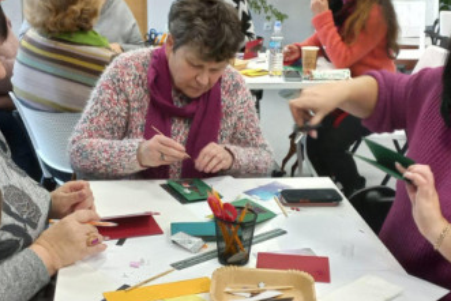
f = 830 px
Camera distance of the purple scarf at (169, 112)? 1.90 meters
